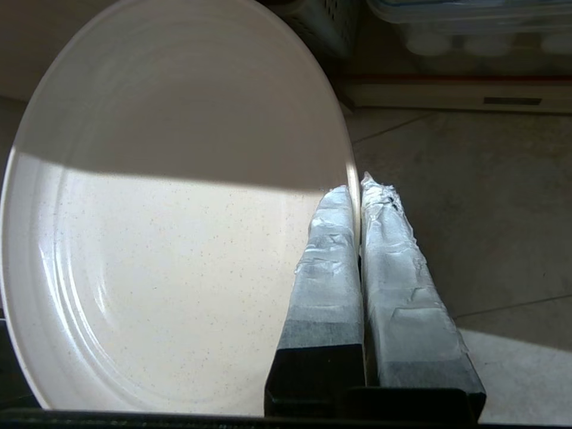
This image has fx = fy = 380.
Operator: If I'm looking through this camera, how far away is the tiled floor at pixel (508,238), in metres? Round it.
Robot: 0.57 metres
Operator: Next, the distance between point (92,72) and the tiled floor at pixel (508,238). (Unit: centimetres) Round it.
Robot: 59 centimetres
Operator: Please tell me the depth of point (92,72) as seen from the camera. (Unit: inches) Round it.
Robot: 8 inches
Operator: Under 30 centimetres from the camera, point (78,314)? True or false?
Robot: true
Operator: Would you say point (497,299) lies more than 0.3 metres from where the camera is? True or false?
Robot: true
